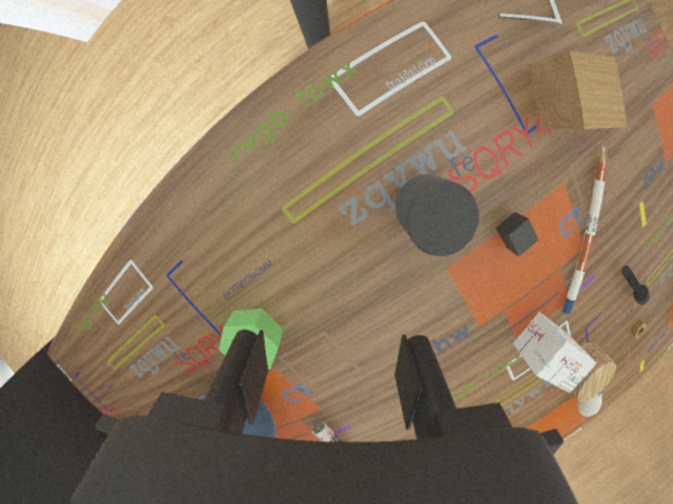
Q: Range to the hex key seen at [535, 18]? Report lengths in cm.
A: Around 12.0 cm.
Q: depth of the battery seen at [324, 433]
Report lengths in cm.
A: The camera is 22.9 cm from the battery seen at [324, 433].
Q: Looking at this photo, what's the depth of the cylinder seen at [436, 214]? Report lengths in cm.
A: The camera is 13.9 cm from the cylinder seen at [436, 214].
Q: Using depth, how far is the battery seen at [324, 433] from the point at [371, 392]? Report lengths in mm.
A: They're about 60 mm apart.
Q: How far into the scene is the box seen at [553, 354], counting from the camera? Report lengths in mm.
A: 163 mm or so.
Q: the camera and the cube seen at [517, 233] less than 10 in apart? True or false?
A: true
